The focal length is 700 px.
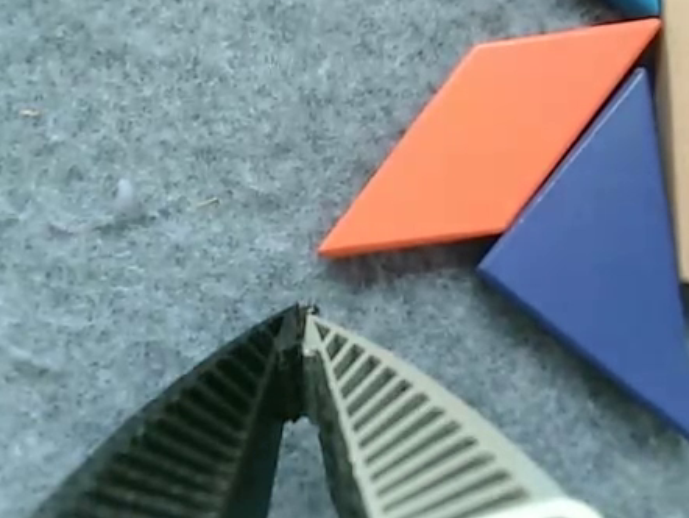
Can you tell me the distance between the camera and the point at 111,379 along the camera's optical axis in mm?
141

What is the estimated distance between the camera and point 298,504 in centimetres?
13.6

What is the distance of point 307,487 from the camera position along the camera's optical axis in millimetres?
136

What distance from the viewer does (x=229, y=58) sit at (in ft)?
0.463

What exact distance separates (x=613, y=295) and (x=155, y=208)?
3.47 inches

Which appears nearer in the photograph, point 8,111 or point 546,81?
point 546,81

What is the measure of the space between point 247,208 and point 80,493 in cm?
6.6

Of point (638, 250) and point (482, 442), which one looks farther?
point (638, 250)

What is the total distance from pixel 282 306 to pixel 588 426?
61mm

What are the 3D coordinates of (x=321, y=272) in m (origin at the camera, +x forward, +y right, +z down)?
(0.137, -0.004, 0.003)

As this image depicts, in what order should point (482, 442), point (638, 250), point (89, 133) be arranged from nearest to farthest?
point (482, 442), point (638, 250), point (89, 133)

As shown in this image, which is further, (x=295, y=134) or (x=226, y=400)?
(x=295, y=134)

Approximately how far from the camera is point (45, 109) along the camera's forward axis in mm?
145

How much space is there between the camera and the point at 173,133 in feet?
0.464

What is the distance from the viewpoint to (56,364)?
142 millimetres

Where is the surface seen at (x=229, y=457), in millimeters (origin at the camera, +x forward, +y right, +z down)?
(94, -15, 26)

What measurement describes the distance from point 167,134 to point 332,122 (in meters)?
0.034

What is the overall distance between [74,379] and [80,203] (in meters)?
0.035

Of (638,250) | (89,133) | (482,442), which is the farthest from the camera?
(89,133)

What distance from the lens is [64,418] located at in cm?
14.1

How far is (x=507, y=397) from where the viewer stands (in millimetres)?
132

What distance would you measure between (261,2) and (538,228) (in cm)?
7.1

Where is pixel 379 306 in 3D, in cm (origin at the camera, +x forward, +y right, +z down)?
(13.6, 0.7, 0.9)
